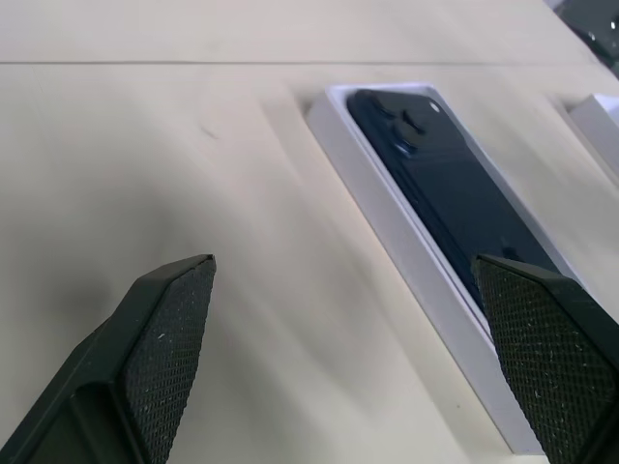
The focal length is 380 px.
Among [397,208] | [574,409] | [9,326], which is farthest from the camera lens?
[397,208]

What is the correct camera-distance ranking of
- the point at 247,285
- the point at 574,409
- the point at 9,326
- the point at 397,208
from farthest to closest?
the point at 397,208 > the point at 247,285 > the point at 9,326 > the point at 574,409

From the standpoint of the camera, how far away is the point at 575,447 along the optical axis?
6.4 centimetres

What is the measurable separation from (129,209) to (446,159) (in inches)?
5.79

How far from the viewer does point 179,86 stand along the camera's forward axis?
0.164 meters

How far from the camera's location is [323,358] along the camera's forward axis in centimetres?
12.9

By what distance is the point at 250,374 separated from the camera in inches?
4.43

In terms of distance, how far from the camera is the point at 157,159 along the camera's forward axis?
0.140m

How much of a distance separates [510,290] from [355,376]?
0.066m

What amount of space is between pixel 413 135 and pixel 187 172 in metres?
0.109

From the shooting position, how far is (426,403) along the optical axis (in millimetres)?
139

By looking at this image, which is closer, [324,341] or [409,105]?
[324,341]

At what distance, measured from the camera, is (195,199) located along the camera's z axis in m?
0.138

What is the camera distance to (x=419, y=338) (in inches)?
6.02

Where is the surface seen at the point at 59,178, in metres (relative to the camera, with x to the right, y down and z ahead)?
(-0.081, -0.018, 0.120)

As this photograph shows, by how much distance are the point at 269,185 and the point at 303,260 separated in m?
0.036

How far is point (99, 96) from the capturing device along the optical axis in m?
0.143

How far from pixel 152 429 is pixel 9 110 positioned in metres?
0.122

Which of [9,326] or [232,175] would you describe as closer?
[9,326]

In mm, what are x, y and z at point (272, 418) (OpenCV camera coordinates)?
(-11, 53, 108)

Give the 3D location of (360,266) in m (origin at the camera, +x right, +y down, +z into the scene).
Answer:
(0.021, 0.013, 0.158)

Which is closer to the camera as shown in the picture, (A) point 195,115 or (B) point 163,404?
(B) point 163,404

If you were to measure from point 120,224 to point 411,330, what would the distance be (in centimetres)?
11.5
